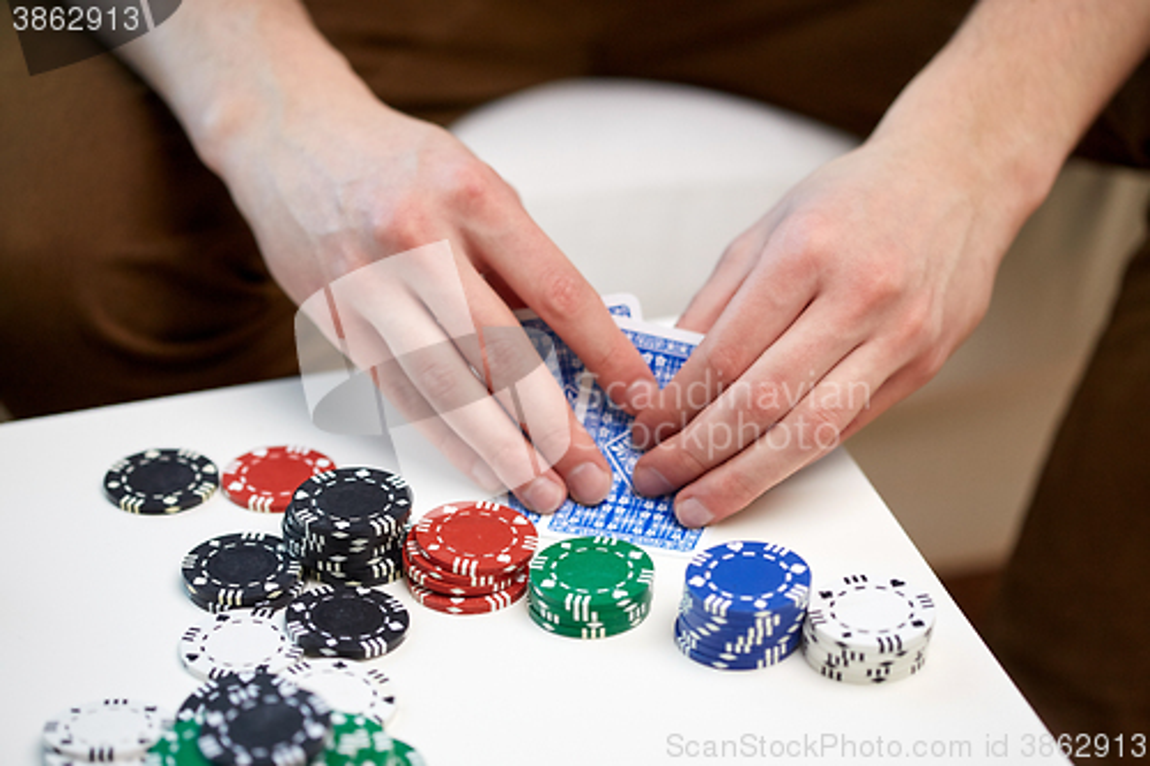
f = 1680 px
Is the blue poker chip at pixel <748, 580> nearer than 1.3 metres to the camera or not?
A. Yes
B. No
A
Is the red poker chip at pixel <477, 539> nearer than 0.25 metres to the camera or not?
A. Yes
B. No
B
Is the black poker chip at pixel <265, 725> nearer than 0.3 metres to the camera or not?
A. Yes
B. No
B
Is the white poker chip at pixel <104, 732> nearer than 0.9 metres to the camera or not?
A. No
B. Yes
B
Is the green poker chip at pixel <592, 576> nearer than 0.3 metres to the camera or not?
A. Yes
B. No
B
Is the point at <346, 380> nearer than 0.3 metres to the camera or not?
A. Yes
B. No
B
